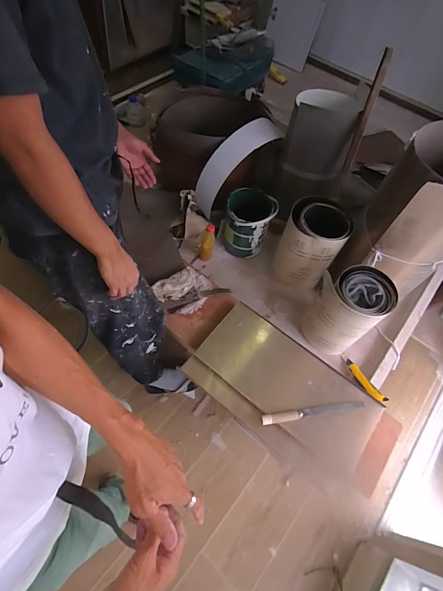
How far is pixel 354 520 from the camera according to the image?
111.2 cm

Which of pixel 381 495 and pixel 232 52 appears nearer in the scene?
pixel 381 495

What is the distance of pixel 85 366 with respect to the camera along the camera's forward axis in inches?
15.46

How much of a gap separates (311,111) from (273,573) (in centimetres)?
163.6

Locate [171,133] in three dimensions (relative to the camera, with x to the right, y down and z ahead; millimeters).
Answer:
(-182, -596, 1141)

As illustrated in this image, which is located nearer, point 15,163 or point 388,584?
point 15,163

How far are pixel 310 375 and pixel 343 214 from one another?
536mm

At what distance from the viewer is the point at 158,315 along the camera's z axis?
3.162ft

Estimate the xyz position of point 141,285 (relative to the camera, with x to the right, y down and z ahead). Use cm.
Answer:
(-22.4, -2.9, 87.3)

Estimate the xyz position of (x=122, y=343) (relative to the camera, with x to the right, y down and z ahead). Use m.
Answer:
(-0.307, 0.151, 0.966)

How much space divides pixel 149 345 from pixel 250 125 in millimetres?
877

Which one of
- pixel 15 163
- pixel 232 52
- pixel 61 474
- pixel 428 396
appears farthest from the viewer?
pixel 232 52

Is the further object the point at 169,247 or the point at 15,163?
the point at 169,247

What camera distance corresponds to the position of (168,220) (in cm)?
127.7

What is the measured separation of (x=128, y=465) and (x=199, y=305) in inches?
27.96

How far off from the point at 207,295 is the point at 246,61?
4.611ft

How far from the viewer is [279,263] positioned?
1165 millimetres

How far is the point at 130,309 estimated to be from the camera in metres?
0.87

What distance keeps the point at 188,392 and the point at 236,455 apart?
0.31 metres

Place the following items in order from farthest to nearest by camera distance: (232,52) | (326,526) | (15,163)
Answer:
(232,52) → (326,526) → (15,163)

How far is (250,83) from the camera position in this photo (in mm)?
1869

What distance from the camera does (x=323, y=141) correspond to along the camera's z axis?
3.872ft

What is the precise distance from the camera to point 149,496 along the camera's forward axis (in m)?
0.38
